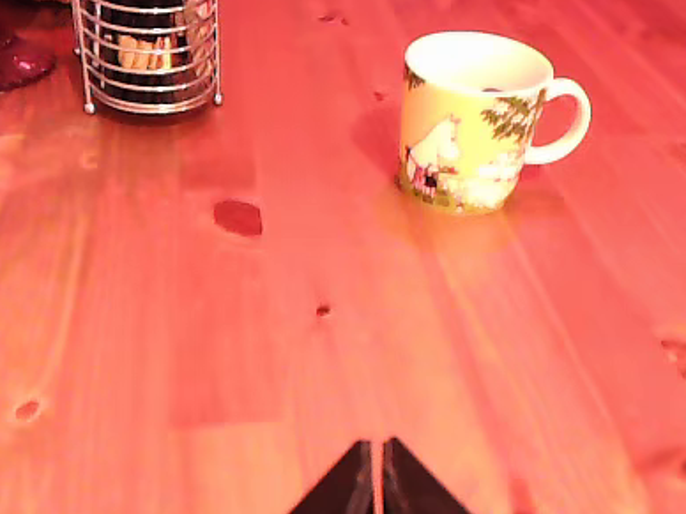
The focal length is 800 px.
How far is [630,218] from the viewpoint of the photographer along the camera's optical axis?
1.553 ft

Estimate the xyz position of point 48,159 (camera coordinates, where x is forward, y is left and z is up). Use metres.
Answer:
(0.474, 0.173, 0.057)

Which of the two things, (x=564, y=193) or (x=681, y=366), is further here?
(x=564, y=193)

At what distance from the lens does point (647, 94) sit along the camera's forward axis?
614mm

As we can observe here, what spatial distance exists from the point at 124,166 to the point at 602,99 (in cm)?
35.2

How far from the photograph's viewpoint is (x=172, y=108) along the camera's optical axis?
1.670 feet

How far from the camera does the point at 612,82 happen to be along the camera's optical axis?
24.70 inches

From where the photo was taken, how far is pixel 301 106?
555mm

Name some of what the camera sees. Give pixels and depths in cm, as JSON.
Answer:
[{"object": "coffee cup", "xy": [471, 122], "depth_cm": 41.8}]

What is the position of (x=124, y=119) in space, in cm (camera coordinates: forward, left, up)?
(52.0, 14.1, 8.9)

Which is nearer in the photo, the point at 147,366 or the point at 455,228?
the point at 147,366

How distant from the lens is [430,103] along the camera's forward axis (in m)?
0.422

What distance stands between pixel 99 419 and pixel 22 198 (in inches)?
6.83

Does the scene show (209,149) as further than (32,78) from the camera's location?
No

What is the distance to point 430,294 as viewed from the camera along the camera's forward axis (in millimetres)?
401

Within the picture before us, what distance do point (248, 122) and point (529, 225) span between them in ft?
0.648

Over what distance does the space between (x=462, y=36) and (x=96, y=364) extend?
279mm

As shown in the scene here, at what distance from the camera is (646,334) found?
15.29 inches
